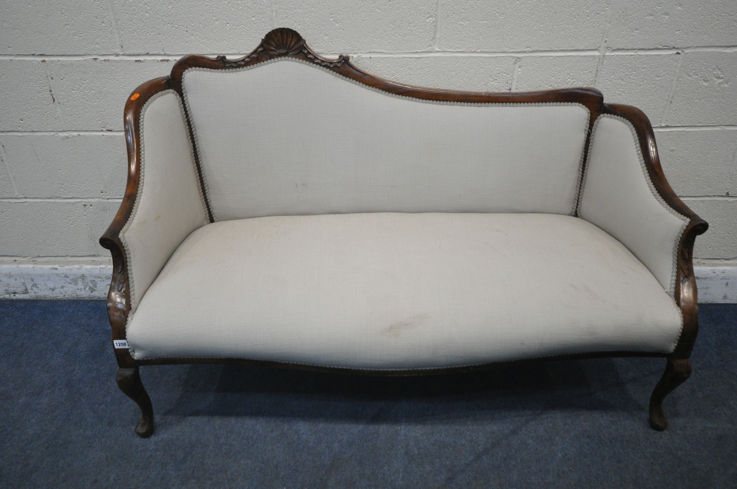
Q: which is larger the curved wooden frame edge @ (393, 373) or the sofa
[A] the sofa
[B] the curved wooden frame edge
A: [A]
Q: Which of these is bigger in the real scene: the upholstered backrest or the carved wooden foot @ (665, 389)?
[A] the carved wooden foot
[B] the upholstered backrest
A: [B]
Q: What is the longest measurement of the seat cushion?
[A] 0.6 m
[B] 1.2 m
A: [B]
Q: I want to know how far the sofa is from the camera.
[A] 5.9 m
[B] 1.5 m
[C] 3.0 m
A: [B]
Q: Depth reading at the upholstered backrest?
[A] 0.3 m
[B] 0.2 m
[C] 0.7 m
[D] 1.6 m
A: [D]
